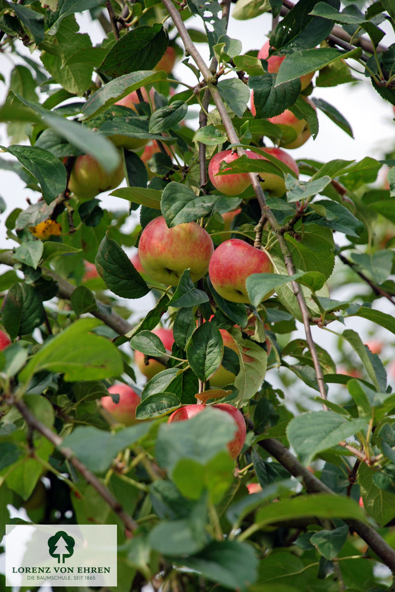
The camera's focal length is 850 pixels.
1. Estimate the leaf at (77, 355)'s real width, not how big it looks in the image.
45 mm.
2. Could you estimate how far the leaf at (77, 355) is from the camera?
688 mm.
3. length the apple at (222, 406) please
76 mm.
